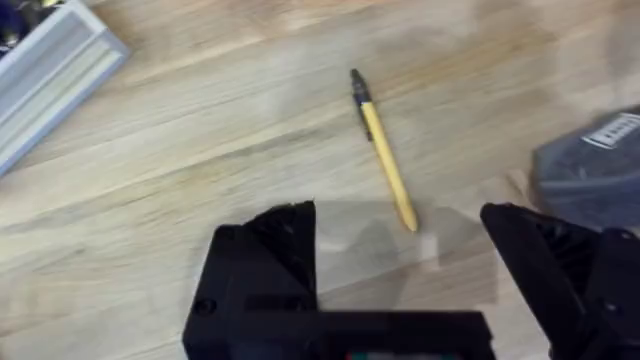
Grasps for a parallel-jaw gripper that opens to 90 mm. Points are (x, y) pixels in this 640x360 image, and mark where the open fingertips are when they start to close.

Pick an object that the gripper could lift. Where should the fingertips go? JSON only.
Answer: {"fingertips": [[362, 166], [405, 142]]}

